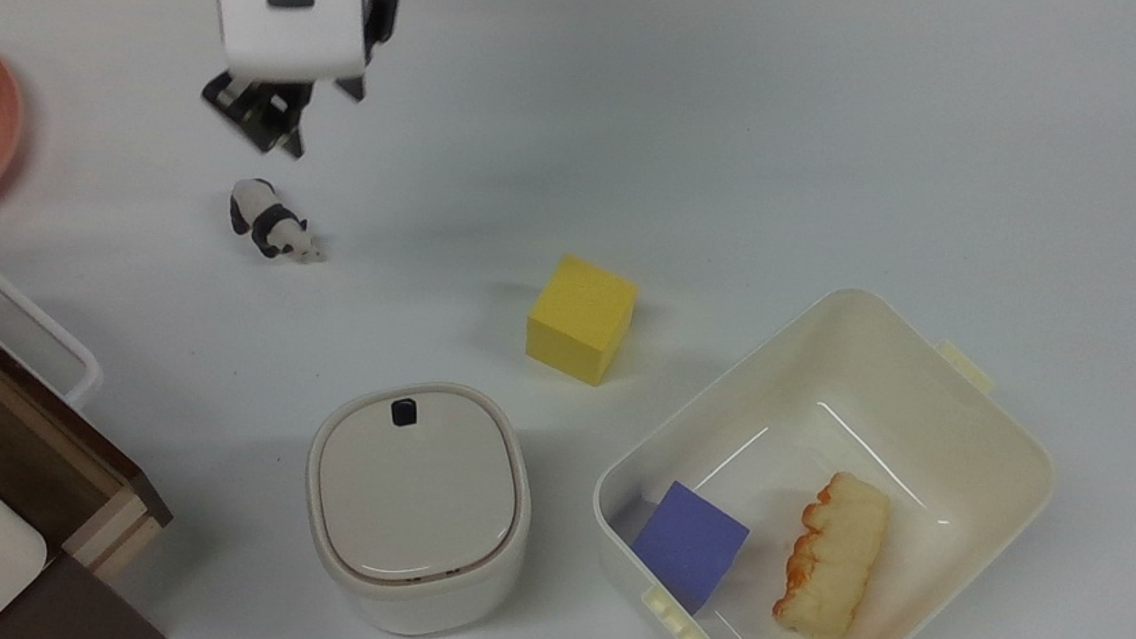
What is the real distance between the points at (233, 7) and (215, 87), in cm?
11.4
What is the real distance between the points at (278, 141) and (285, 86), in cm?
4.4
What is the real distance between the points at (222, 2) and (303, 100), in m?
0.148
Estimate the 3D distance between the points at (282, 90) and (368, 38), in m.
0.071
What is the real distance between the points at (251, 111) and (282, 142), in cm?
7.3
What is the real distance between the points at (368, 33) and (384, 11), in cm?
2.2
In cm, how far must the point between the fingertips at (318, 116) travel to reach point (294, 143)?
3.6
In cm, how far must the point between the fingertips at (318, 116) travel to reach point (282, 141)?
4.2
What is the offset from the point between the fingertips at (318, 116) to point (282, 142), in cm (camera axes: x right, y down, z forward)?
-1.5, 2.2, -3.3
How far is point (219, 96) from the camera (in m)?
0.656
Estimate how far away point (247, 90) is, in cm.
66.1
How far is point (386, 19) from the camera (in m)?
0.723
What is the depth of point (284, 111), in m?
0.702
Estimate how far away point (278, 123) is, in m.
0.712
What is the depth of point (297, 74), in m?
0.562
